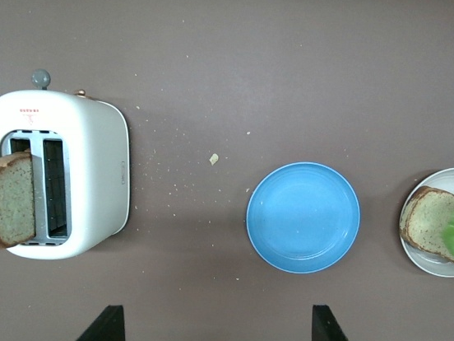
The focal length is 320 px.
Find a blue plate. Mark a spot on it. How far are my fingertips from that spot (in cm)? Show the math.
Where the fingertips would meet: at (219, 311), depth ~ 16.4 cm
Blue plate: at (303, 207), depth ~ 56.9 cm
Ahead = object depth - fingertip depth = 56.9 - 16.4 = 40.5 cm
Right of the fingertips ~ 12.5 cm
Down from the fingertips ~ -3.2 cm
Distance = sqrt(ahead**2 + right**2 + down**2) = sqrt(40.5**2 + 12.5**2 + (-3.2)**2) = 42.5 cm
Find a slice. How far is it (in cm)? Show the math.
Location: (3, 188)
Edges: (0, 157), (6, 247)
Span in the image = sqrt((6 - 0)**2 + (247 - 157)**2) = 90 px
Physical span ~ 10.5 cm
Depth = focal length * physical span / span in the image = 320 * 10.5 / 90 = 37.3 cm
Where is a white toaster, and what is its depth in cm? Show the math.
Location: (75, 134)
Edges: (57, 92), (60, 258)
Span in the image = sqrt((60 - 57)**2 + (258 - 92)**2) = 166 px
Physical span ~ 21.4 cm
Depth = focal length * physical span / span in the image = 320 * 21.4 / 166 = 41.3 cm
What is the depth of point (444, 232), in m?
0.524
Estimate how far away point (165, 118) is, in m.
0.552
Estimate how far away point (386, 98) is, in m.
0.549
